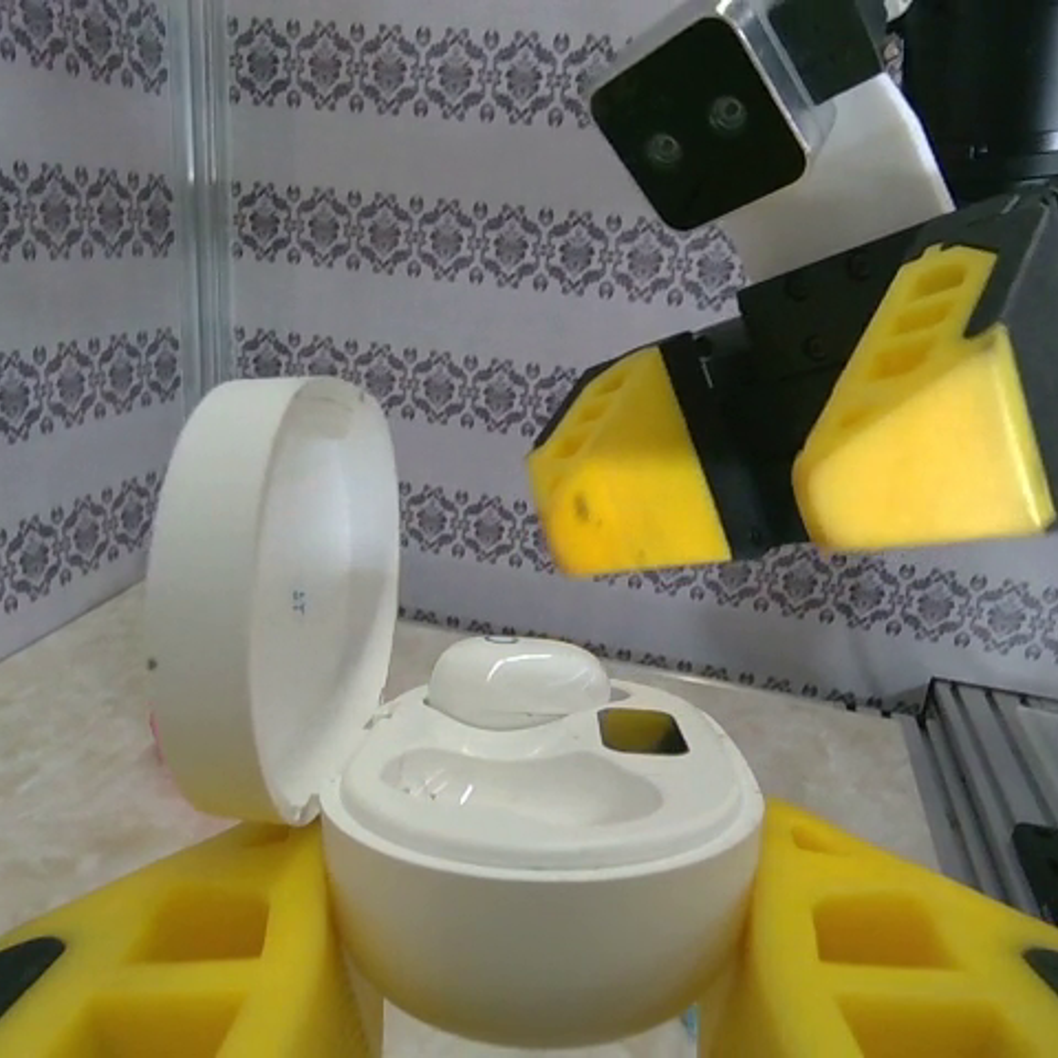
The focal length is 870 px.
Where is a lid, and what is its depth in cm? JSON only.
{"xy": [289, 560], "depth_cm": 8.2}
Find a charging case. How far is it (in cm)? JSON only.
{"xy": [543, 880], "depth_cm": 6.1}
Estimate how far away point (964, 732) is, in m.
0.704
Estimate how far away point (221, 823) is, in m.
0.530
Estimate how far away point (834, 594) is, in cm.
78.9
